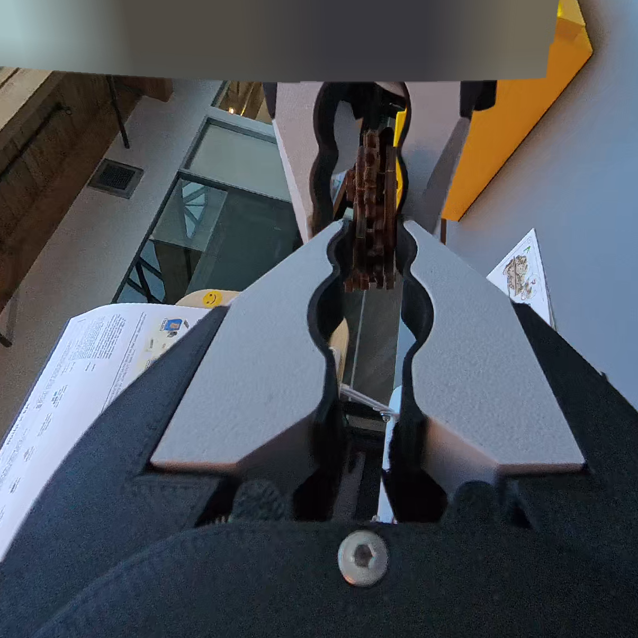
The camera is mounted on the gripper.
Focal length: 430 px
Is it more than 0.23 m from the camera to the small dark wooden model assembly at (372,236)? No.
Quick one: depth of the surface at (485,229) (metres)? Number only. 0.472
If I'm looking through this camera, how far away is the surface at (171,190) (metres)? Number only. 4.882
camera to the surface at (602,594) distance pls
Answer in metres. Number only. 0.048
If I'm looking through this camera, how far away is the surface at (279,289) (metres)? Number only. 0.102
